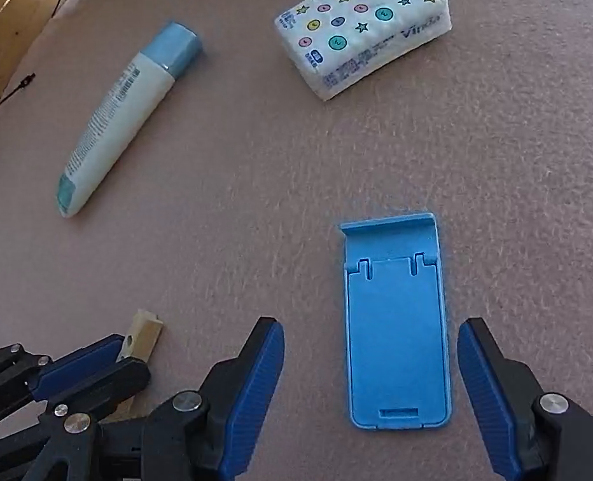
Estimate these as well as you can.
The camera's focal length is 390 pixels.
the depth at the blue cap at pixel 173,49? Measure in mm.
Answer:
about 214 millimeters
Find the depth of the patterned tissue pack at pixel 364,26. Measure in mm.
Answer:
about 151 millimeters
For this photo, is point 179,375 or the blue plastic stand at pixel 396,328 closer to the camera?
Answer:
the blue plastic stand at pixel 396,328
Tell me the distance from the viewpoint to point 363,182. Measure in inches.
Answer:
about 6.3 inches
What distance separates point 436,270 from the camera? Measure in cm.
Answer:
about 13.3 centimeters
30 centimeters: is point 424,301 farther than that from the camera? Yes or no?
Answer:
no
